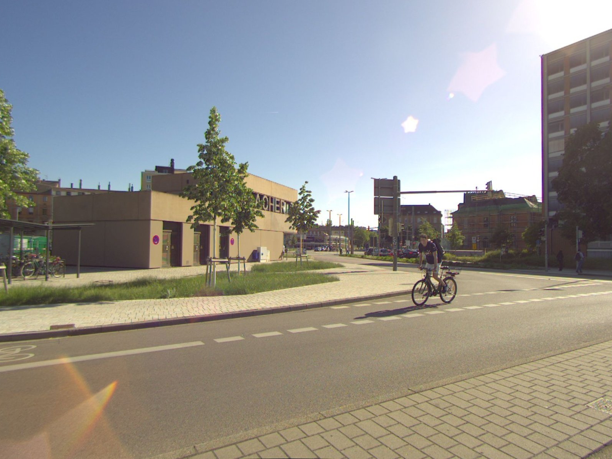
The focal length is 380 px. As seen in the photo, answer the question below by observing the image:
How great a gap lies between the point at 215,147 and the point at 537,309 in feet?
33.5

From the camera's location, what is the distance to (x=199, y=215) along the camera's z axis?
492 inches

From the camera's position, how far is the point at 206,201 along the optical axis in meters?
12.9

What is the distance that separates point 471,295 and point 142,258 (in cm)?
1840

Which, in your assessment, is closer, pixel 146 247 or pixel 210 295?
pixel 210 295

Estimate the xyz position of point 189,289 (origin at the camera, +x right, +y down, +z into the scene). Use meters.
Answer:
(-3.51, 1.73, 11.22)

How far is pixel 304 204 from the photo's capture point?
1012 inches

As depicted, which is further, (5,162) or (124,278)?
(124,278)

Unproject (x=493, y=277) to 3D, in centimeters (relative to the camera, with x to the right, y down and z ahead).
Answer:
(874, 214, 1792)

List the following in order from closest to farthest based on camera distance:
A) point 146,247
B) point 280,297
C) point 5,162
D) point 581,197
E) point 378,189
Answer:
point 280,297
point 5,162
point 146,247
point 378,189
point 581,197

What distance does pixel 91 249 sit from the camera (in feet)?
78.4

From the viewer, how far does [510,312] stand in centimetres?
816

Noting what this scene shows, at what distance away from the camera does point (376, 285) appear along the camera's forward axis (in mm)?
12709

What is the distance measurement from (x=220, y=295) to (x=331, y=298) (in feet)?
10.2

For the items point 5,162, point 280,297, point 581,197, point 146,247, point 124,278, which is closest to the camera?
point 280,297

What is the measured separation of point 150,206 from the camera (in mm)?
22294

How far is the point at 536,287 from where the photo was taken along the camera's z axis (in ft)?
43.8

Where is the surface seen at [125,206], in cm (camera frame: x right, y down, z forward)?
(-1123, -138, 2293)

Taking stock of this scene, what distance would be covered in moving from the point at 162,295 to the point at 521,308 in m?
8.95

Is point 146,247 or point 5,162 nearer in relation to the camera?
point 5,162

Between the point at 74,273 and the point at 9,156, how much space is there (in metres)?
9.12

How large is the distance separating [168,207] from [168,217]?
2.03 feet

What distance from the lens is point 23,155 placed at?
10619 mm
